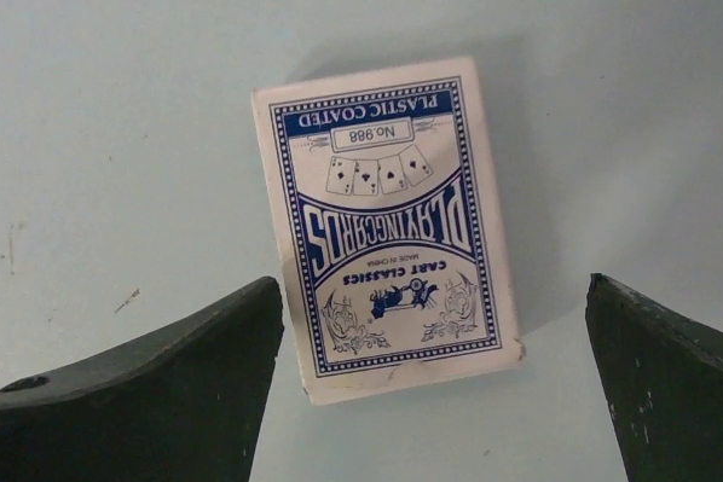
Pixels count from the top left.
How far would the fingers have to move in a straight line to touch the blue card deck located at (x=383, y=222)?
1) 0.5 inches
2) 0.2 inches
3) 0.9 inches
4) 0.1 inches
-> 3
